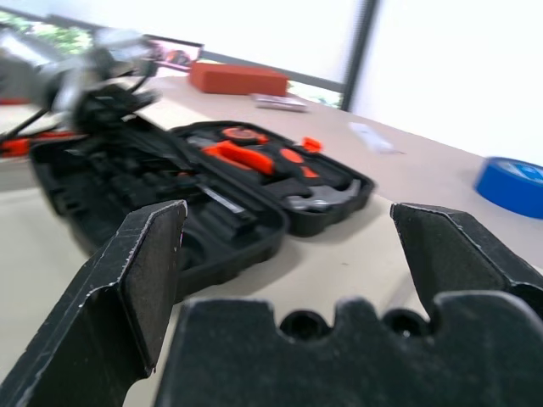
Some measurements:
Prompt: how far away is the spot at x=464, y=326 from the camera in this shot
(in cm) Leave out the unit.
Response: 4.6

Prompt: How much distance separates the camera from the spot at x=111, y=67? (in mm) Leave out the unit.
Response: 290

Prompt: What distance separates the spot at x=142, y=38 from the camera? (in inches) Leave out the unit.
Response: 12.1

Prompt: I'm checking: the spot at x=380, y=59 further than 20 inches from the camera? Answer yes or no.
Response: yes

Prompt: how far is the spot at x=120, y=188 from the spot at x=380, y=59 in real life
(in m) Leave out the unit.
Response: 0.778

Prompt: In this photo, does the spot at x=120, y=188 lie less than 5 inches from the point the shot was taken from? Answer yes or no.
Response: no

